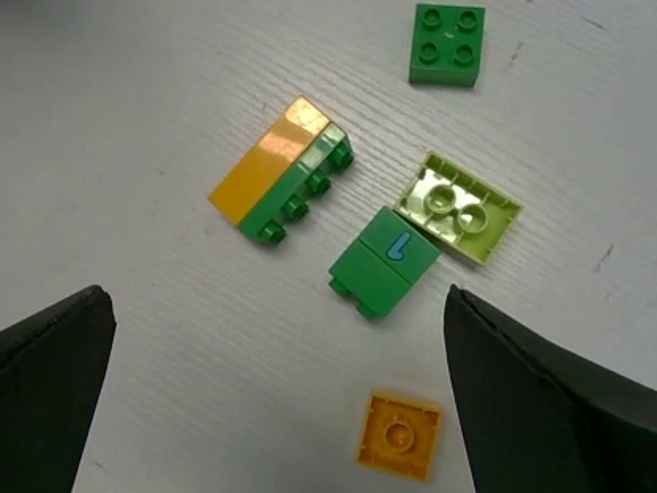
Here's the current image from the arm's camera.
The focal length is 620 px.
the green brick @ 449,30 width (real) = 0.030 meters.
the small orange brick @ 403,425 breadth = 0.031 meters.
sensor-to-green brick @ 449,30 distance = 0.282 meters.
